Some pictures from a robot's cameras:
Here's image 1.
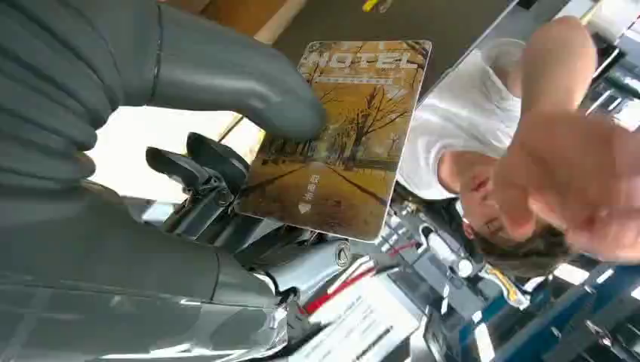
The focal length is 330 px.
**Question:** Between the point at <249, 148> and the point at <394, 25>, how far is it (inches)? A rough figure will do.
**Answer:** About 14 inches

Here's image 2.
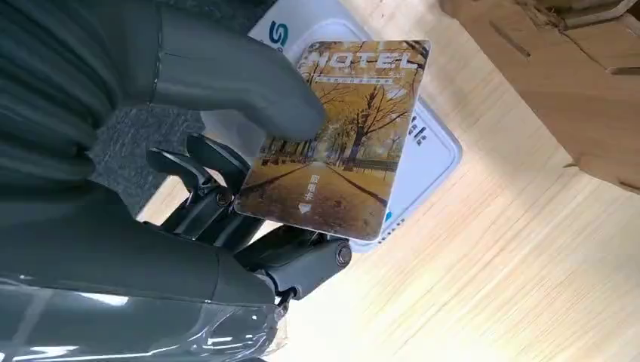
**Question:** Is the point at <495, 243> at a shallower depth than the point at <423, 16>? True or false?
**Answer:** False

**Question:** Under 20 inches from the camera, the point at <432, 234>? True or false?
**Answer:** True

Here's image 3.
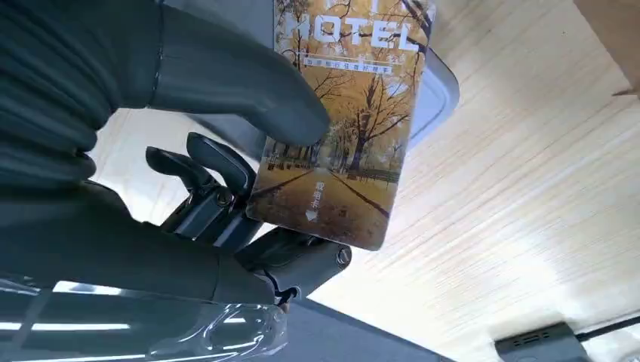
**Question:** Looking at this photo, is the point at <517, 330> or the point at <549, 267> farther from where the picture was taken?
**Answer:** The point at <517, 330>

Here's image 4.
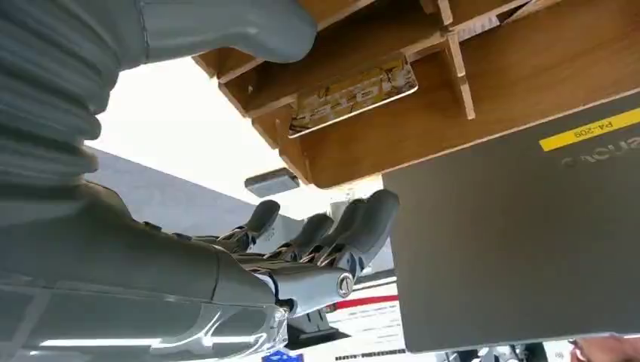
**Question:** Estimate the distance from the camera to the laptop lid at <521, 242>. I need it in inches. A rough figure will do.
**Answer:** About 10 inches

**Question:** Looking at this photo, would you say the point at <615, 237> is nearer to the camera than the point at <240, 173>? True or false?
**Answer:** True

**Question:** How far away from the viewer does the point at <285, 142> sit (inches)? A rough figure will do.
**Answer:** About 8 inches

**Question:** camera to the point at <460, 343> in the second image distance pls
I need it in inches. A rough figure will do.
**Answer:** About 11 inches

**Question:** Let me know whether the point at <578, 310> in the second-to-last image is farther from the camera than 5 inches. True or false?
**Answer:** True

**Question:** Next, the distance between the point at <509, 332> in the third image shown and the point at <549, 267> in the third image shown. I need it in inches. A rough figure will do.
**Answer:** About 4 inches

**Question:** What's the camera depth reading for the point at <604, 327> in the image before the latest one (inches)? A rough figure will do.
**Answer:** About 11 inches

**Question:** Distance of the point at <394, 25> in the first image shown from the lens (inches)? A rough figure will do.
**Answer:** About 14 inches

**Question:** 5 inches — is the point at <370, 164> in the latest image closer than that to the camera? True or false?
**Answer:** False

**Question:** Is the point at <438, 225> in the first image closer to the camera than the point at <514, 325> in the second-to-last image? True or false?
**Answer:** False

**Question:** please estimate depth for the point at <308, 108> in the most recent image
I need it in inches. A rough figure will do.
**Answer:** About 6 inches

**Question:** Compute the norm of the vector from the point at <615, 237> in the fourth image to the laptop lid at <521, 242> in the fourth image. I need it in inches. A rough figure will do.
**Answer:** About 2 inches

